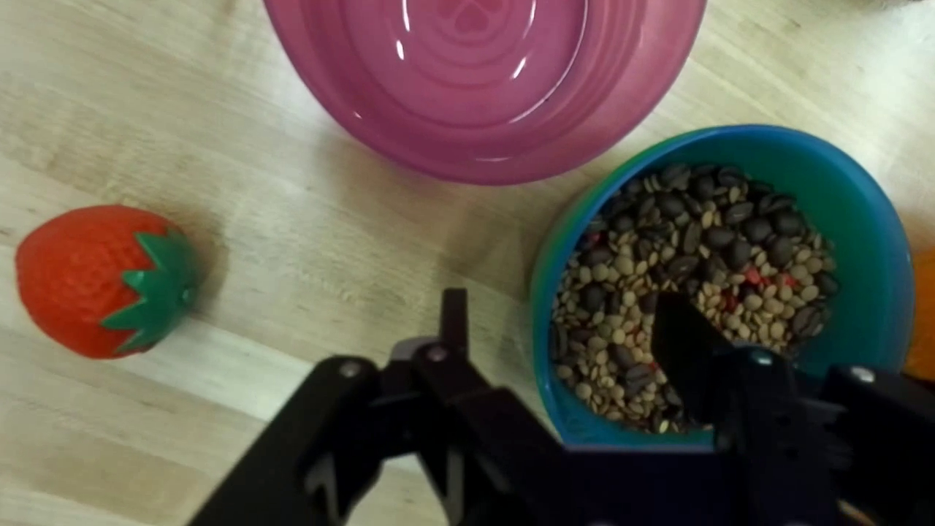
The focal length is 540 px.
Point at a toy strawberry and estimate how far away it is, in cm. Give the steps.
Pixel: (103, 282)
Opposite edges: (70, 211), (150, 348)
Apparent span = sqrt((150 - 70)**2 + (348 - 211)**2) = 159 px
Actual span ~ 4.4 cm
Depth = focal length * actual span / apparent span = 540 * 4.4 / 159 = 14.9 cm
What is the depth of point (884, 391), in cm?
10.9
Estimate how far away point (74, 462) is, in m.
0.188
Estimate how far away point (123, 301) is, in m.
0.143
